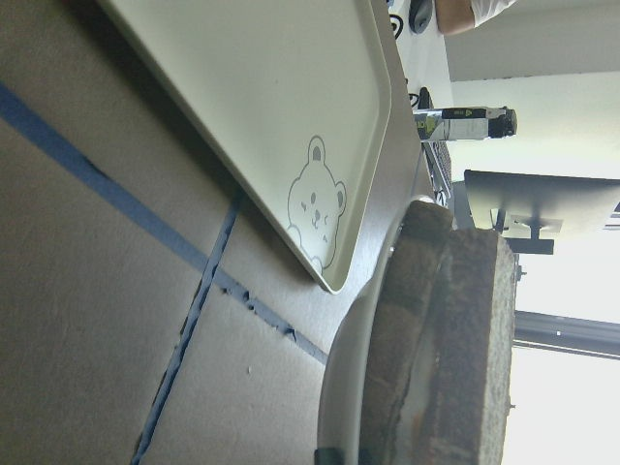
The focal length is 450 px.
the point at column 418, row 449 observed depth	11 centimeters
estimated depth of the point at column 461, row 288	13 centimeters
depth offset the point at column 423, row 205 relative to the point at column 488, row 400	4 centimeters
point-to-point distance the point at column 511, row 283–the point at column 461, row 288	3 centimeters
